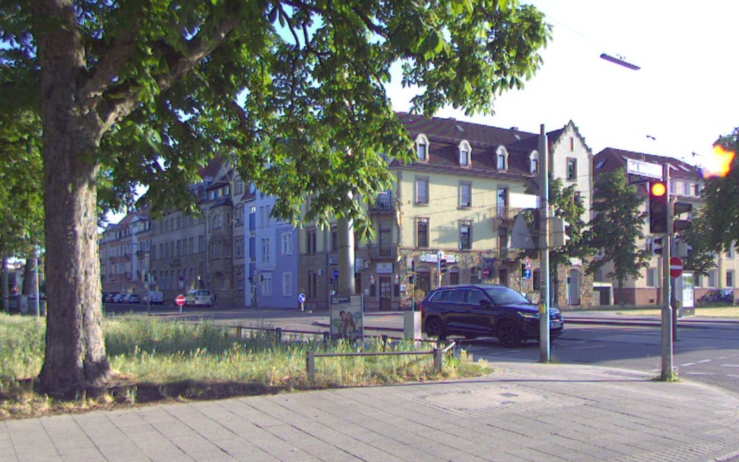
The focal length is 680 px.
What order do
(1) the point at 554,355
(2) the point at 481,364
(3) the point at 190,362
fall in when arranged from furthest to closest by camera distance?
(1) the point at 554,355 > (2) the point at 481,364 > (3) the point at 190,362

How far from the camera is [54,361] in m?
7.59

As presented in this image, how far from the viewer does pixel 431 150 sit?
58523 mm

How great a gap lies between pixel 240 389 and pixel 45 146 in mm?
3454

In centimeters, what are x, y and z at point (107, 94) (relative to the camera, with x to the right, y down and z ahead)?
(-310, -154, 822)

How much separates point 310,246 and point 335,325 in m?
50.6

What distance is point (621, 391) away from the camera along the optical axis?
8.58 m

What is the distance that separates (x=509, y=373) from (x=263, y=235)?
209ft

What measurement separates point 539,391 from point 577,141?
205 ft

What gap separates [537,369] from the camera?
1076cm

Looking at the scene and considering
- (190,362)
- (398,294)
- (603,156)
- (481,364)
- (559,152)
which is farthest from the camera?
(603,156)

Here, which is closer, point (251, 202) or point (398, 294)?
point (398, 294)

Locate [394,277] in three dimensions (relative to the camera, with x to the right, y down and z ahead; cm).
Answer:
(204, 365, 5544)

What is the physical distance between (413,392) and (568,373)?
341 cm

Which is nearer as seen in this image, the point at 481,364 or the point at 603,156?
the point at 481,364

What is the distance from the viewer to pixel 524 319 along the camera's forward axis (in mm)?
18155

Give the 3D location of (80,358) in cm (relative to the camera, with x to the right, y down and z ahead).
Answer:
(-328, 140, 772)

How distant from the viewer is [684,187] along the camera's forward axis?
250ft

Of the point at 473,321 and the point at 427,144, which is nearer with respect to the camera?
the point at 473,321

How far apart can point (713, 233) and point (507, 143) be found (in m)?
20.3

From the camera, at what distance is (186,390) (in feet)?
25.8

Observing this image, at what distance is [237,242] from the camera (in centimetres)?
7897

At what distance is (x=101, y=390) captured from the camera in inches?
295
